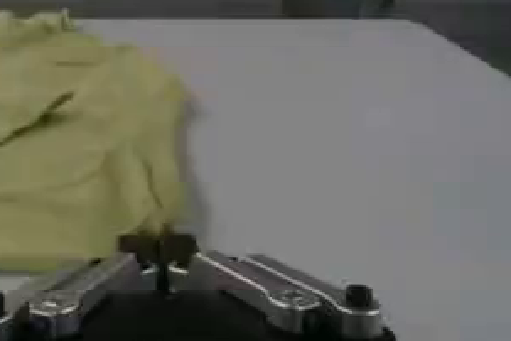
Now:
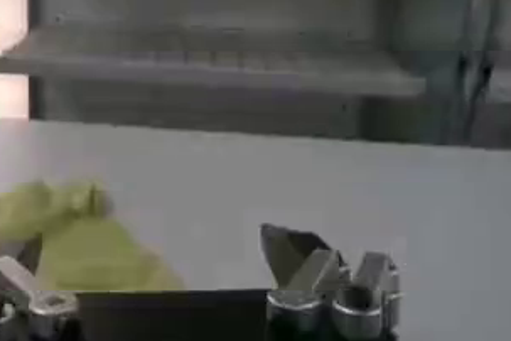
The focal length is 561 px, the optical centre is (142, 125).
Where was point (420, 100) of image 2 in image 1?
[332, 0]
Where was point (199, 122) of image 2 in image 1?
hidden
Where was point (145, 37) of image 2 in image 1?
out of view
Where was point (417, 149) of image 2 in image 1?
[297, 22]
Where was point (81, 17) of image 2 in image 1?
out of view
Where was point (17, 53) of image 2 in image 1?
out of view
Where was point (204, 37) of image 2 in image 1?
out of view
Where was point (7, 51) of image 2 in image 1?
out of view
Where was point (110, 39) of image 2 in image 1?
out of view
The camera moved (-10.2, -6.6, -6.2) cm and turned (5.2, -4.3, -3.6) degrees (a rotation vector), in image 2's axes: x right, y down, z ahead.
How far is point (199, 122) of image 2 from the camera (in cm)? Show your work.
Same point in image 1: hidden, so can't triangulate
Depth by eye: about 156.1 cm
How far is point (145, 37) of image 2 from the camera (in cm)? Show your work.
Same point in image 1: out of view, so can't triangulate
Depth by eye: about 139.0 cm
